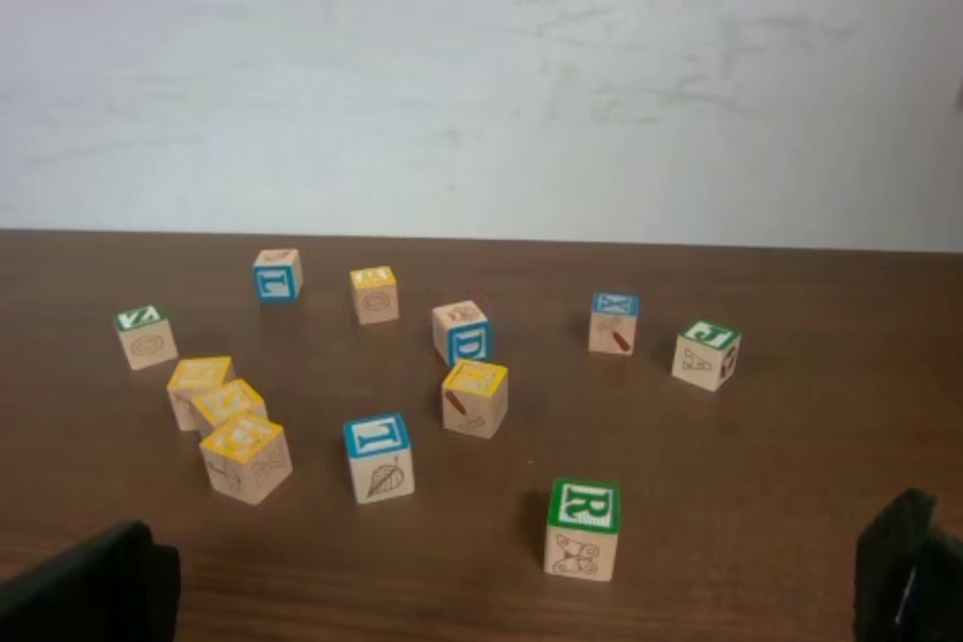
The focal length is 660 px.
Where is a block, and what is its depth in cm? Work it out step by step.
Pixel: (584, 517)
Edges: (577, 578), (589, 481)
Apparent size = sqrt((589 - 577)^2 + (578 - 481)^2) = 98 px
Real size ≈ 4.3 cm
Depth = focal length * real size / apparent size = 660 * 4.3 / 98 = 29.0 cm
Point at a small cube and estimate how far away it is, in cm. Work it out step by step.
Pixel: (705, 354)
Edges: (696, 384), (715, 326)
Apparent size = sqrt((715 - 696)^2 + (384 - 326)^2) = 61 px
Real size ≈ 3.8 cm
Depth = focal length * real size / apparent size = 660 * 3.8 / 61 = 41.1 cm
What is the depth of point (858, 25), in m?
0.509
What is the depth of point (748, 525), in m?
0.318
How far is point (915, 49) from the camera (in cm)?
51.2
